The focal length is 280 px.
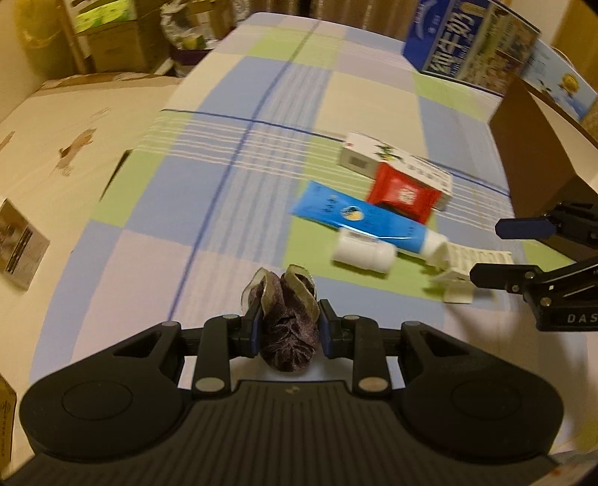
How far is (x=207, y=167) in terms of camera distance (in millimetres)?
264

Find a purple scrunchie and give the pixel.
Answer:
(288, 337)

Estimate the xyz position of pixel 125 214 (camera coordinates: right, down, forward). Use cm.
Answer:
(-15.6, -2.1, 22.7)

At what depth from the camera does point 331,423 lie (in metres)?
0.048

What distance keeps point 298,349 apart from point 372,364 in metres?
0.070

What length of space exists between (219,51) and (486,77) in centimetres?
55.3

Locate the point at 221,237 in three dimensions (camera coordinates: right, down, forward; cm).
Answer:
(-5.9, 0.0, 22.8)

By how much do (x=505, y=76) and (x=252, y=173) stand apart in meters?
0.626

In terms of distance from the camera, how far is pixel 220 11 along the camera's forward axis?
76.5 centimetres

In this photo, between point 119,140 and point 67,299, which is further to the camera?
point 119,140

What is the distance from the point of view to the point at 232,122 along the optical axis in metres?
0.301

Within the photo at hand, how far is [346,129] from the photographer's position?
12.36 inches

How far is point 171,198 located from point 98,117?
0.777 meters

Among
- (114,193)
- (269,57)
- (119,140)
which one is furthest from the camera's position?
(119,140)

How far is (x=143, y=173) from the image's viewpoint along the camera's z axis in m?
0.253

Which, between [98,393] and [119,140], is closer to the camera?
[98,393]

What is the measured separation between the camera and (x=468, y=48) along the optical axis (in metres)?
0.366

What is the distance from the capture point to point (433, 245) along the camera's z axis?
0.215m
